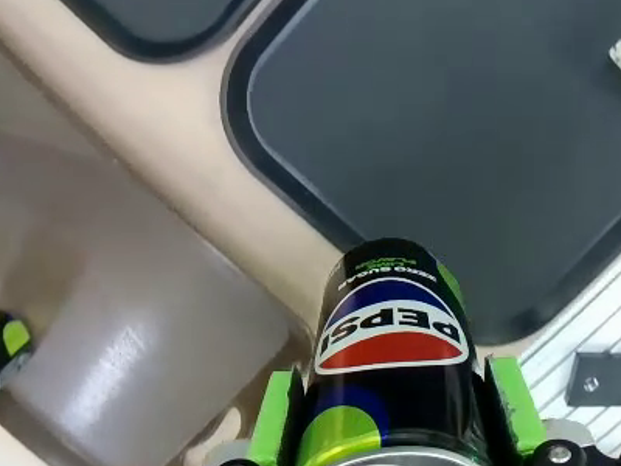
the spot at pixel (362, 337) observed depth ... 13 cm.
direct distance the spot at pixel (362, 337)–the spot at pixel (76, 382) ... 38 cm.
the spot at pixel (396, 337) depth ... 13 cm.
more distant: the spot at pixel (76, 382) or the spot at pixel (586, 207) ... The spot at pixel (76, 382).
